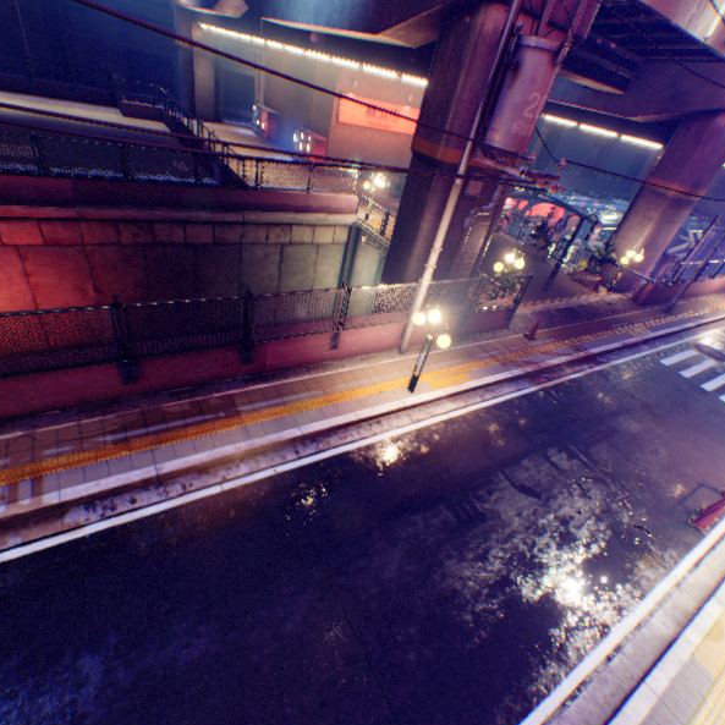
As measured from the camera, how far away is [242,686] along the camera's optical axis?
4.88m

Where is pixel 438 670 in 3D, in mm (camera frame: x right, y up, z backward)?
(1078, -4400, -5465)

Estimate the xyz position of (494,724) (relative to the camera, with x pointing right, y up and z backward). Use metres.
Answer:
(1.76, -4.84, -5.10)

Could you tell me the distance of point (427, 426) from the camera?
9.53 m

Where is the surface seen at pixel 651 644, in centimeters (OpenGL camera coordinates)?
(477, -469, -637)

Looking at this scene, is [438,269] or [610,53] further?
[610,53]

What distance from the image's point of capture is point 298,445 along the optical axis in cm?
818

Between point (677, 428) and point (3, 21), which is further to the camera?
point (3, 21)

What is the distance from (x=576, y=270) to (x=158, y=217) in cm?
1934

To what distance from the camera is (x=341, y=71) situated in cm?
2371

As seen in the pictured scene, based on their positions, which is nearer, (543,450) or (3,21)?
(543,450)

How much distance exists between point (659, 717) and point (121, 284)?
2010cm

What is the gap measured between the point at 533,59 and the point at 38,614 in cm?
1108

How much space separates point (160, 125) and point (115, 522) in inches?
1247

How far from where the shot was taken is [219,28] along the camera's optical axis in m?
24.7

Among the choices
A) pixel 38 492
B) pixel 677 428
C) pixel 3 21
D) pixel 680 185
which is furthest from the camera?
pixel 3 21

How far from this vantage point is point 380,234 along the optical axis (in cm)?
1920

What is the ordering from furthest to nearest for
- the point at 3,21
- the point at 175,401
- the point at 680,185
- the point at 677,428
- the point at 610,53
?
the point at 3,21, the point at 680,185, the point at 610,53, the point at 677,428, the point at 175,401

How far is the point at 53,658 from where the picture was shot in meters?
4.72

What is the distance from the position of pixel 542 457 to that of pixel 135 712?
28.9ft

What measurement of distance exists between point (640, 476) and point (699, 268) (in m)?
13.7

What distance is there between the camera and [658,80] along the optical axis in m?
17.0

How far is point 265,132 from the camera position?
31999 millimetres
